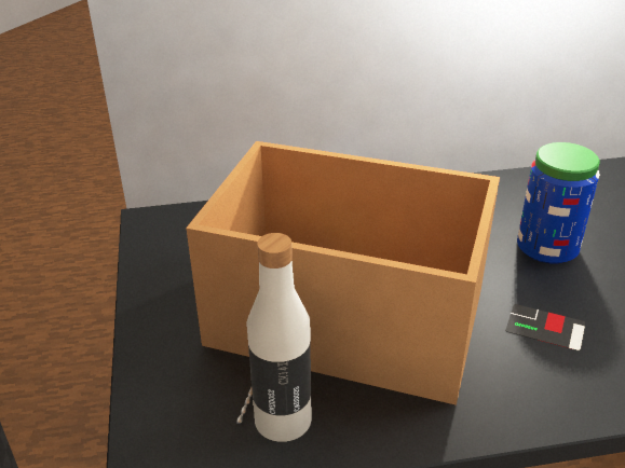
[request] Roughly how far is the jar at (x=558, y=202) from the card at (x=546, y=327) in the actual scene? Roughly is fine. Reply in plain English.
[reply] 6 in or so.
[request] The card at (x=546, y=327) closer than the bottle at (x=279, y=346)?
[reply] no
[request] Camera distance of the jar at (x=558, y=202)? Roughly is fine. Reply in plain English.
[reply] It's 36 in away.
[request] The bottle at (x=279, y=346) is how far from point (x=448, y=367)? Roughly is fine. Reply in plain English.
[reply] approx 8 in
[request] Where along the depth axis is point (x=294, y=400), counting from the camera? Roughly is fine. Reply in plain English.
[reply] About 28 in.
